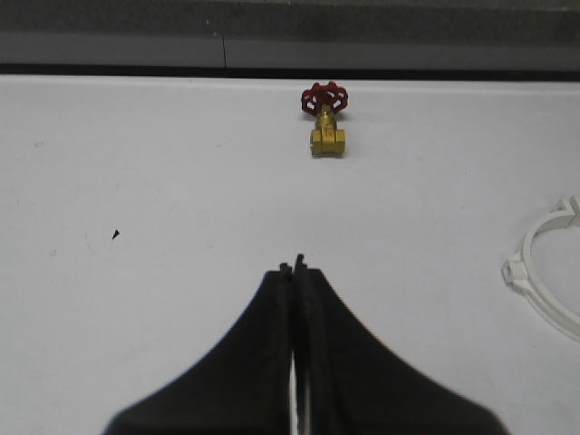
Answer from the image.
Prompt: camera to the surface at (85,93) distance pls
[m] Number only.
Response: 0.524

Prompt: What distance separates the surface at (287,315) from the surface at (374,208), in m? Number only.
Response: 0.343

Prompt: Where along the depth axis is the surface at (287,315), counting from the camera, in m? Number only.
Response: 0.098

